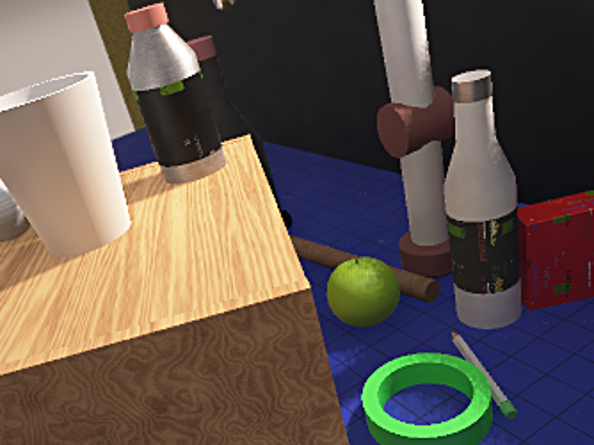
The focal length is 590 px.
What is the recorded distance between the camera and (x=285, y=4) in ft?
3.471

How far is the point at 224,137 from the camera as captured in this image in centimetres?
61.1

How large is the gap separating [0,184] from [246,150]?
20.0 cm

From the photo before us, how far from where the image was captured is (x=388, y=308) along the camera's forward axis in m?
0.594

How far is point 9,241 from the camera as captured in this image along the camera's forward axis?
45.5 centimetres

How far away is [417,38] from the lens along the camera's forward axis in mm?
592

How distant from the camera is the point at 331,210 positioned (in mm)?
910

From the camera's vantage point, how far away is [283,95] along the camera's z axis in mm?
1183

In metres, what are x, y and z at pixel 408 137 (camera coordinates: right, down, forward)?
(0.107, -0.081, 0.607)

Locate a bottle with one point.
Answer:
(481,212)

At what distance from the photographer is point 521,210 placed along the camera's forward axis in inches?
22.61

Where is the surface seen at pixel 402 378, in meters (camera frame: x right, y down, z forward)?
(0.093, 0.138, 0.519)
